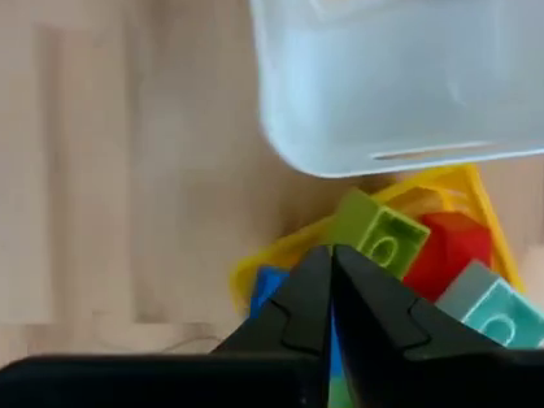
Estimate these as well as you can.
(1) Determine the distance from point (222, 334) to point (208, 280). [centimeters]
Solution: approx. 3.3 centimeters
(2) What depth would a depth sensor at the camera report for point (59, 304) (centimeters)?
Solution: approx. 23.4 centimeters
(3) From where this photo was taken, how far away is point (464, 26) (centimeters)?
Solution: approx. 21.0 centimeters
